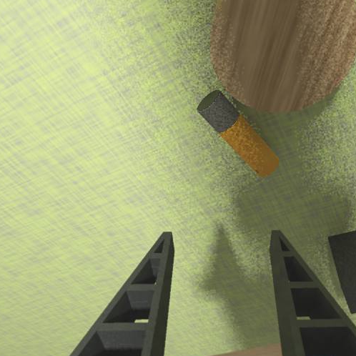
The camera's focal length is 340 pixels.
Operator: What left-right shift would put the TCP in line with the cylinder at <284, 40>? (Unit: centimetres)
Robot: right 2.3
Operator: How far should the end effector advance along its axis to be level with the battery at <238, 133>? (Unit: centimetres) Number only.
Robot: 5.8
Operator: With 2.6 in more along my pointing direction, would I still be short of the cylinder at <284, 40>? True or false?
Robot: False
